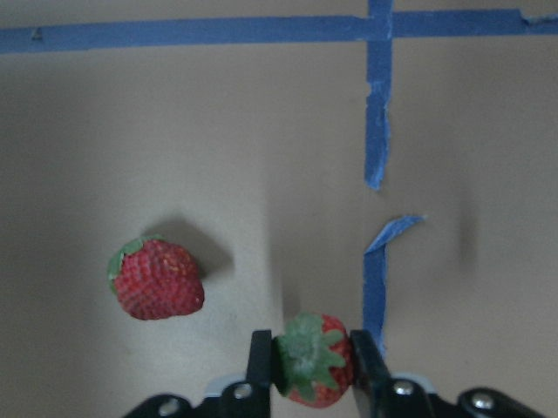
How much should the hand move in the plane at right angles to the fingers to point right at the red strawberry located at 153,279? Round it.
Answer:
Move the gripper 6 centimeters to the left and 3 centimeters up.
